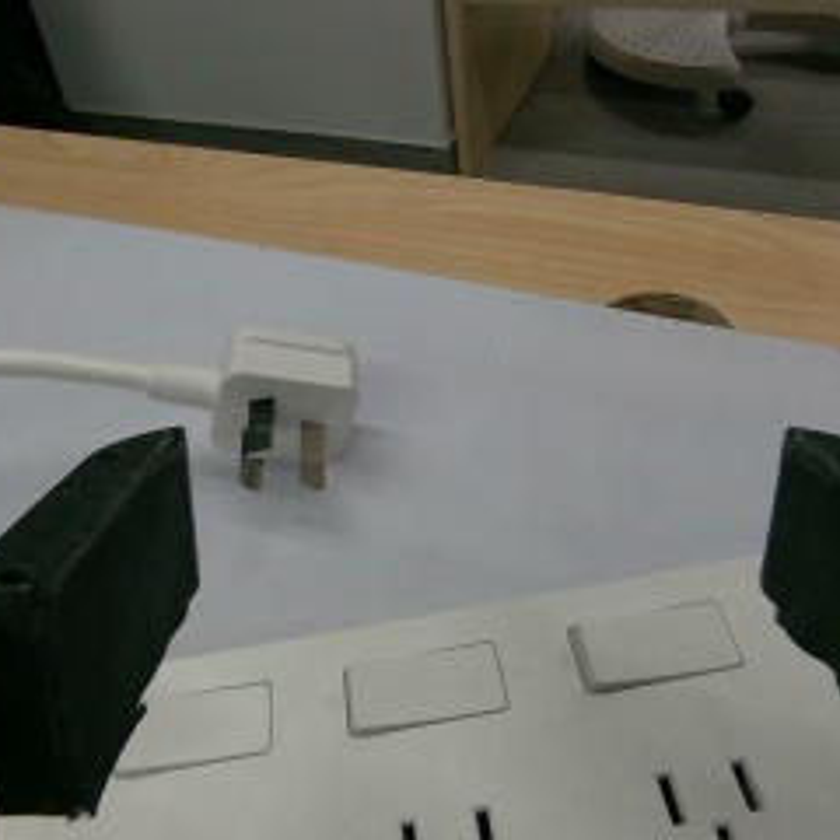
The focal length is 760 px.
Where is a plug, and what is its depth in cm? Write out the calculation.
Pixel: (285, 386)
Opposite edges: (218, 403), (350, 420)
Size in the image = sqrt((350 - 218)**2 + (420 - 403)**2) = 133 px
Actual size ~ 3.4 cm
Depth = focal length * actual size / size in the image = 760 * 3.4 / 133 = 19.4 cm
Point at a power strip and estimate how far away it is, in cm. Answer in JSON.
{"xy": [617, 708], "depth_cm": 13.6}
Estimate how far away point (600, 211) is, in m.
0.323
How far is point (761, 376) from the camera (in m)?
0.221
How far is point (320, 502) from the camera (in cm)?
20.7
